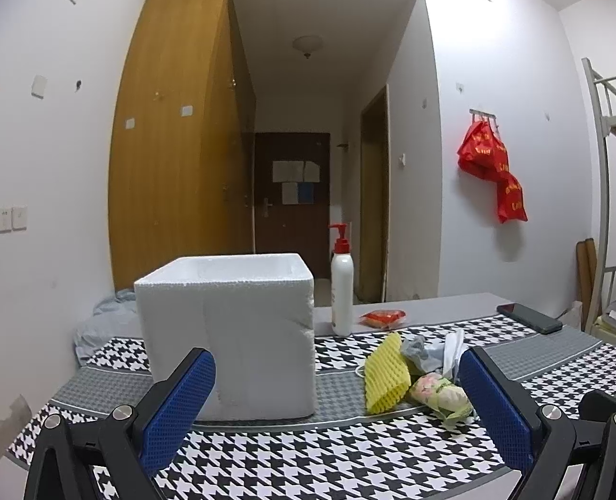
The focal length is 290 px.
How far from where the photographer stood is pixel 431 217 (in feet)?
5.106

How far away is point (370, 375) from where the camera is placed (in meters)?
0.341

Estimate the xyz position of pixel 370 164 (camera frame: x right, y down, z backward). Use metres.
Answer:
(0.630, -0.879, -2.883)

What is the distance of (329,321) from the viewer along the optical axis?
0.587 metres

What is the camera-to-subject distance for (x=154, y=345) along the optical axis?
0.828 ft

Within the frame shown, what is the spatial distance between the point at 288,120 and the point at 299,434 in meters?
4.101

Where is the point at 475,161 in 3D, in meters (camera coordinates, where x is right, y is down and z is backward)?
(0.861, -0.479, -1.309)

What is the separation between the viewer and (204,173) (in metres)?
1.528

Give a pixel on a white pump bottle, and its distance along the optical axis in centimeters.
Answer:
[342, 285], 49.7 centimeters

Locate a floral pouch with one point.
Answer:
[440,394]

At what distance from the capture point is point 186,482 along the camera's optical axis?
0.601ft

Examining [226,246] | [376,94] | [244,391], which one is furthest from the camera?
[376,94]

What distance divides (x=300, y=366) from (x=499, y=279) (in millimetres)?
1702

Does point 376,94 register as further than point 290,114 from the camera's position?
No

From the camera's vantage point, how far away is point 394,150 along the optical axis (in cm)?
206.9

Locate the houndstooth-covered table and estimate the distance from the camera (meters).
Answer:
[315, 471], 0.209 meters

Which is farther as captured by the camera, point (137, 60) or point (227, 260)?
point (137, 60)

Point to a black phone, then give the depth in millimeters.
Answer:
[530,318], 476 millimeters

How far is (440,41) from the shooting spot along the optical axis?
4.282 feet

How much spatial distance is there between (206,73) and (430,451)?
1.767m

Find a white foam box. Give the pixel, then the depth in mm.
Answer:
[229,337], 262 mm

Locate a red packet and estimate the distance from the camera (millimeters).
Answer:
(382, 319), 533 millimeters

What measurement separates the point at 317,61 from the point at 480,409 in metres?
3.308
